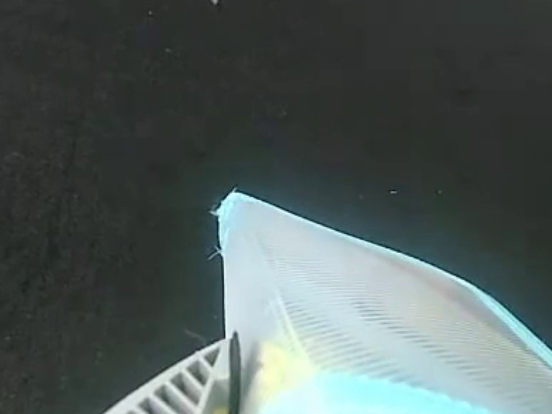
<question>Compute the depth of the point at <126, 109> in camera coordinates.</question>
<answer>15.2 inches</answer>
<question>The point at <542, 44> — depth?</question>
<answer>17.1 inches</answer>
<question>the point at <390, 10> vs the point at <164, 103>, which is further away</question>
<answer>the point at <390, 10></answer>
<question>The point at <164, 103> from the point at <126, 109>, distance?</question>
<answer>0.9 inches</answer>
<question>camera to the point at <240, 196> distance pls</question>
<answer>14.1 inches</answer>
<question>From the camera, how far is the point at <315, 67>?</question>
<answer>16.3 inches</answer>
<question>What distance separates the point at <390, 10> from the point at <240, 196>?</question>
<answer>7.4 inches</answer>
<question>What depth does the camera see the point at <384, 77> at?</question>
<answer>16.2 inches</answer>
